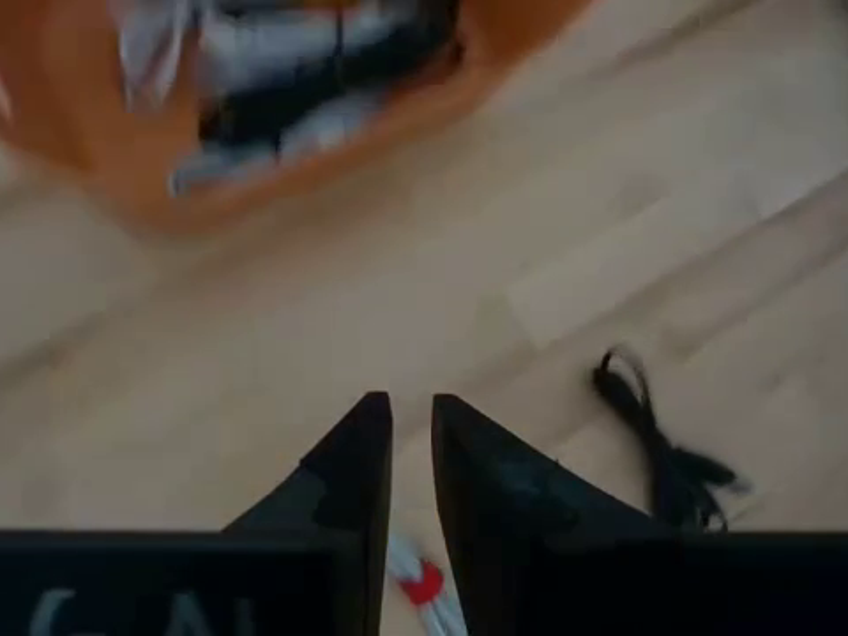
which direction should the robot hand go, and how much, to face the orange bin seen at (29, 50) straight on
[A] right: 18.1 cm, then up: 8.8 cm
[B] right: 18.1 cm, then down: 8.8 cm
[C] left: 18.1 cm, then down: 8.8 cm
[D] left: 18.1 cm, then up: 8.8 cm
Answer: [D]
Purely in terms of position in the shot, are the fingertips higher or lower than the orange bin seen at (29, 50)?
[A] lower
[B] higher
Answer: [A]
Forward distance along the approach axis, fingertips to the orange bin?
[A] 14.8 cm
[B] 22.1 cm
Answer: [B]
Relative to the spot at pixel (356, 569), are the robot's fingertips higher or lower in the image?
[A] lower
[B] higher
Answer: [B]
